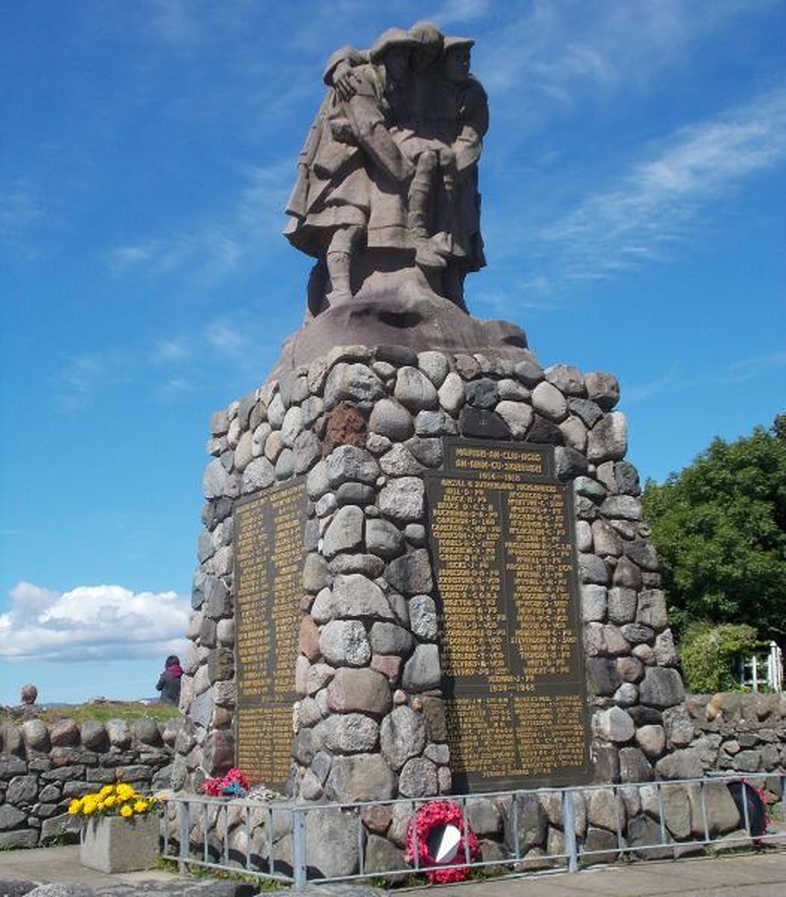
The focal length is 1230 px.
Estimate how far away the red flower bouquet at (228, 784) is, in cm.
967.2
